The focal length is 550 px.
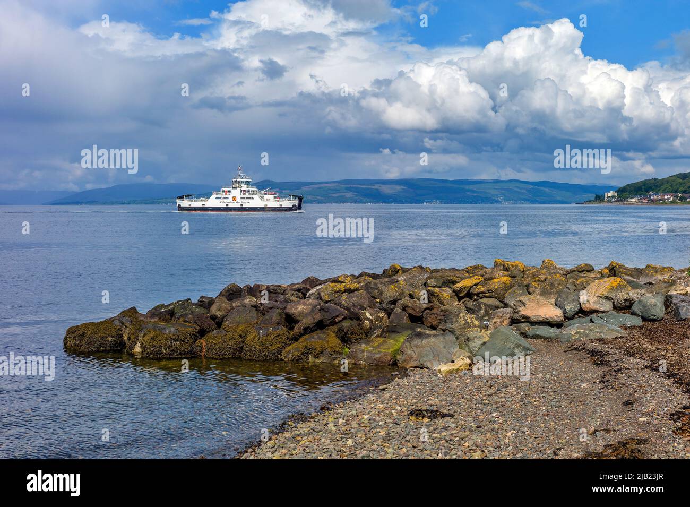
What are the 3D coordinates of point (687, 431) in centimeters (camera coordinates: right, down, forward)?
(564, 294, 899)

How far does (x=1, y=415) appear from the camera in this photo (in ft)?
42.2

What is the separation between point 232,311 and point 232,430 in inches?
351

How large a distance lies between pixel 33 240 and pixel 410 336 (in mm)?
72737

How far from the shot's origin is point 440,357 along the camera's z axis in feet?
53.5

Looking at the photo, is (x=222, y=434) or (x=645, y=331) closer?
(x=222, y=434)

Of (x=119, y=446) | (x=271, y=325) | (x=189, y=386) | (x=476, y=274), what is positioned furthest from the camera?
(x=476, y=274)

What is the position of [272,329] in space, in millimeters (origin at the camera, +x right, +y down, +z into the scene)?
(-2499, 2617, 18688)

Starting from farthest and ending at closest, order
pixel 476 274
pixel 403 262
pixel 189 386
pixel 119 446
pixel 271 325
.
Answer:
pixel 403 262 > pixel 476 274 > pixel 271 325 > pixel 189 386 > pixel 119 446

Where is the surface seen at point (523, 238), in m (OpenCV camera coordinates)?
(24.02, -2.00, 73.62)

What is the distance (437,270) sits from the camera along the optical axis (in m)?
29.9

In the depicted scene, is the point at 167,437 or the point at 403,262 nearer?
the point at 167,437

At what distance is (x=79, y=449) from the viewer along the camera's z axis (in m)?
11.0

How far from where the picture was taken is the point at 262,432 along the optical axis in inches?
449

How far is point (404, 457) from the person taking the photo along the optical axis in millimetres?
9172

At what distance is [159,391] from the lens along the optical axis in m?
14.7

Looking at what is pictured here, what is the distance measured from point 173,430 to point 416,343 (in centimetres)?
772

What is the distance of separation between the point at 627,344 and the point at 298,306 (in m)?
10.7

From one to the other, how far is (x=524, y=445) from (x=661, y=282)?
16684mm

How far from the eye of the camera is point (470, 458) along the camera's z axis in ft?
28.8

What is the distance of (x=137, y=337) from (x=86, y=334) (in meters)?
1.98

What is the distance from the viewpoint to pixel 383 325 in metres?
19.3
